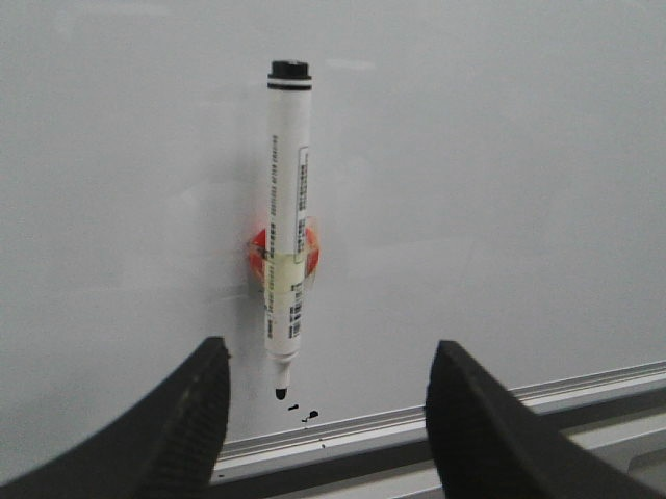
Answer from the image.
### Tell me how far into the scene the white marker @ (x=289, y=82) sits, measured from the camera. Answer in millimetres.
Estimated at 170 millimetres.

### Tell me how far into the scene the whiteboard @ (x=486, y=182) sits, measured from the camera. Answer in millimetres.
Estimated at 241 millimetres.

### alignment move for the white marker? Answer in millimetres.
Approximately 13 millimetres left and 57 millimetres up.

### Gripper-to-whiteboard alignment offset, please. Answer in millimetres.
About 74 millimetres right and 8 millimetres up.

